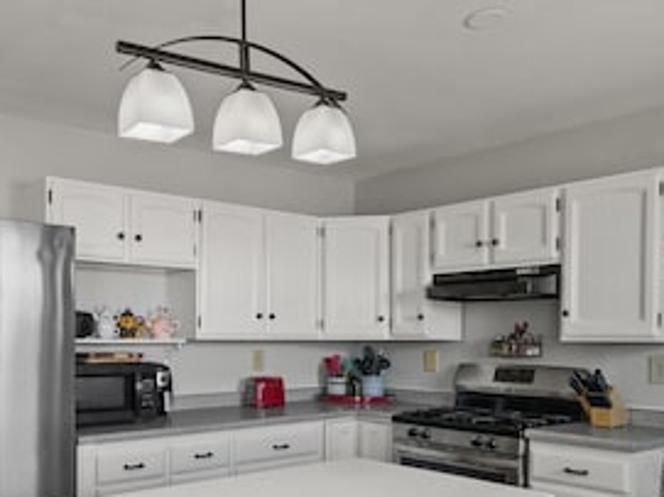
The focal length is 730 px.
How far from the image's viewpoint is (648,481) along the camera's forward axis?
10.5 ft

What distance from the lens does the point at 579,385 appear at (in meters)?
3.80

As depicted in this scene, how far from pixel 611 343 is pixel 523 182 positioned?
1.03 meters

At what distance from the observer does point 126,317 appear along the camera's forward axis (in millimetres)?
3758

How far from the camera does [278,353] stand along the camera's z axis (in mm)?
4646

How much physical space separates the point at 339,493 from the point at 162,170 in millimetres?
2684

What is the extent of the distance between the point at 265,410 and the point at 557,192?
1.92 m

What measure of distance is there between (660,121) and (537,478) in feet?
5.94

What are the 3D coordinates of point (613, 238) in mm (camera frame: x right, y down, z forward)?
(1272, -21, 3602)

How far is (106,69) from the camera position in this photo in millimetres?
3086

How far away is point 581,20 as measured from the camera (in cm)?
286

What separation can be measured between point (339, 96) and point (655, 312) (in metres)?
2.10

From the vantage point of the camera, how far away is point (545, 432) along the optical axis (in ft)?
11.1

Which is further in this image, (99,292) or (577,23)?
(99,292)

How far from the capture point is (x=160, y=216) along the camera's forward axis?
377cm

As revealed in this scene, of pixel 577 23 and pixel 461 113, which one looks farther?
pixel 461 113

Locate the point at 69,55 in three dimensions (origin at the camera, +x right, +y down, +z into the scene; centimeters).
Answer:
(-105, -76, 292)

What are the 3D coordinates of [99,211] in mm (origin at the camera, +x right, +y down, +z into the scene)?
(-1146, -174, 3512)

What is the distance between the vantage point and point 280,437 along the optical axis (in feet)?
12.4

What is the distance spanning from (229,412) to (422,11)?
232cm

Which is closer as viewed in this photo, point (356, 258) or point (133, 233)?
point (133, 233)

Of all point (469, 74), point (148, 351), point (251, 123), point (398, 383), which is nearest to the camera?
point (251, 123)

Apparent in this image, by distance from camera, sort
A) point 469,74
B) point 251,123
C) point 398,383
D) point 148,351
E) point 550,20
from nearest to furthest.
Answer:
point 251,123 < point 550,20 < point 469,74 < point 148,351 < point 398,383
